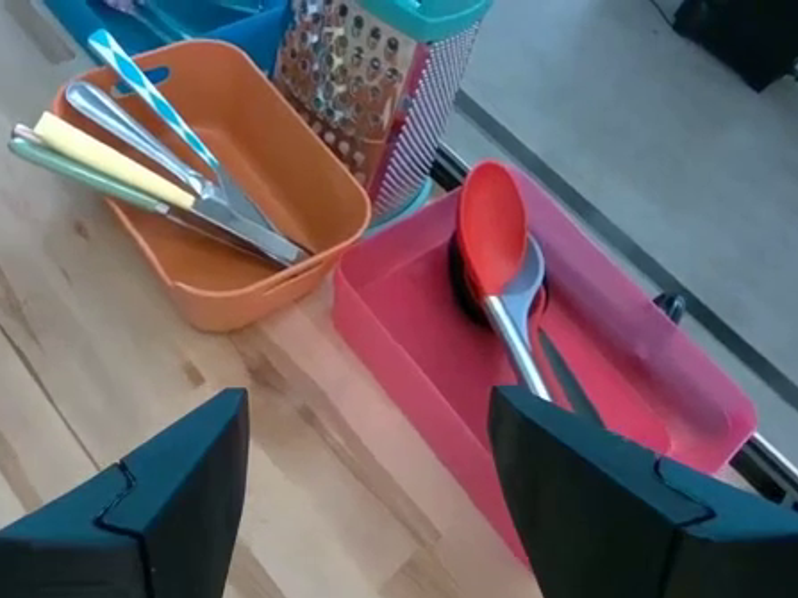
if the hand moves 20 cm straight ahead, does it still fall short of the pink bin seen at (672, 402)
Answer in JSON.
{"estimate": true}
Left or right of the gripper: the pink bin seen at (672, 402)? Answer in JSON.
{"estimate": "right"}
